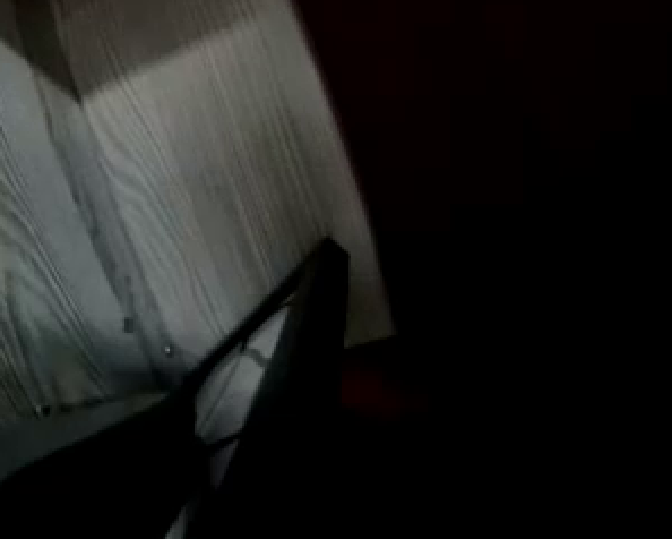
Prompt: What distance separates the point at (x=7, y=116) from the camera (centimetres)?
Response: 8.7 centimetres or so.

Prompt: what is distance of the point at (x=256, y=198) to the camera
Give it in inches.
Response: Estimated at 6.3 inches.

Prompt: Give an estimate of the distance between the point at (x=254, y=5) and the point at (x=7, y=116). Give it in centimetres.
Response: My estimate is 12.3 centimetres.

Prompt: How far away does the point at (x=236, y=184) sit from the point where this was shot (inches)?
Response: 6.2 inches.

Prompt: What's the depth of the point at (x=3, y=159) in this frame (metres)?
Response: About 0.085 metres from the camera.

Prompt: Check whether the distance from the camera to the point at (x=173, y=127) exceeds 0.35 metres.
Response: No.

